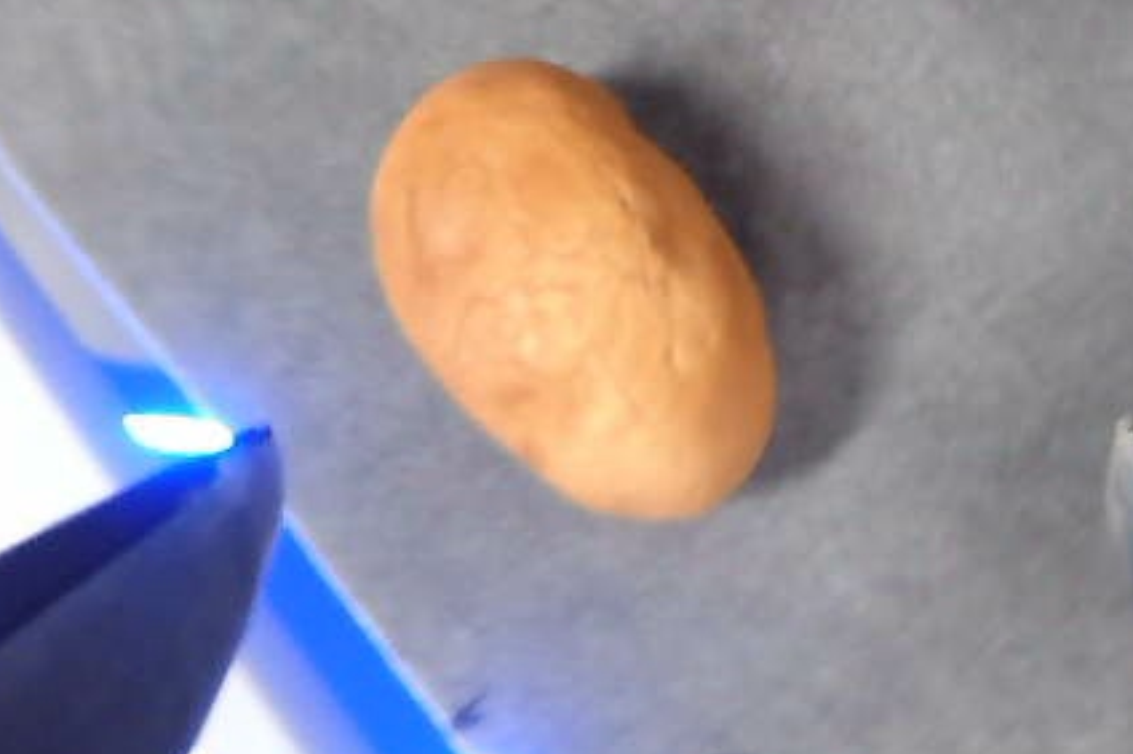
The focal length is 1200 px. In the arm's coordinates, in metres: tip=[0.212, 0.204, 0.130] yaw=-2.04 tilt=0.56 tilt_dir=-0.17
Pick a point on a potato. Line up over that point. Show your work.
Potato: pixel (565, 279)
Where the gripper would land: (833, 476)
Error right in the picture: about -0.041 m
Error up in the picture: about 0.034 m
Picture right, in the arm's axes = (cos(yaw), sin(yaw)) = (cos(-2.04), sin(-2.04)) = (-0.452, -0.892)
Picture up, in the arm's axes = (-sin(yaw), cos(yaw)) = (0.892, -0.452)
Move = error right * picture right + error up * picture up = -0.041 * (-0.452, -0.892) + 0.034 * (0.892, -0.452) = (0.049, 0.021) m
New position = tip + move = (0.212, 0.204) + (0.049, 0.021) = (0.261, 0.225) m
Distance to move = sqrt(0.049^2 + 0.021^2) = 0.053 m
Lined up before the move (within 0.02 m)? 0.053 >= 0.02, so no
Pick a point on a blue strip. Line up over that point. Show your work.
Blue strip: pixel (297, 648)
Where the gripper would land: (833, 476)
Error right in the picture: about -0.023 m
Error up in the picture: about -0.006 m
Picture right, in the arm's axes = (cos(yaw), sin(yaw)) = (cos(-2.04), sin(-2.04)) = (-0.452, -0.892)
Picture up, in the arm's axes = (-sin(yaw), cos(yaw)) = (0.892, -0.452)
Move = error right * picture right + error up * picture up = -0.023 * (-0.452, -0.892) + (-0.006) * (0.892, -0.452) = (0.005, 0.023) m
New position = tip + move = (0.212, 0.204) + (0.005, 0.023) = (0.217, 0.227) m
Distance to move = sqrt(0.005^2 + 0.023^2) = 0.024 m
Lined up before the move (within 0.02 m)? 0.024 >= 0.02, so no
